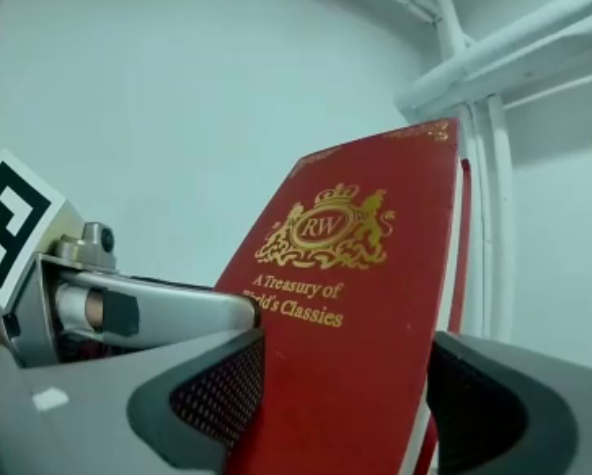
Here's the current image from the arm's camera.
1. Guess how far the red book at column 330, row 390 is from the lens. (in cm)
8 centimetres or so.
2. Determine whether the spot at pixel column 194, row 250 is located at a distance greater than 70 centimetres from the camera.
yes
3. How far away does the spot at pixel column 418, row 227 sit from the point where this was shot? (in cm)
Looks like 10 centimetres.
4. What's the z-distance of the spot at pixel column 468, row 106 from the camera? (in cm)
It's 115 centimetres away.
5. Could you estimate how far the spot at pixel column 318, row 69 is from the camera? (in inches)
That's 46 inches.
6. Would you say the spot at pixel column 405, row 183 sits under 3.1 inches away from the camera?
no
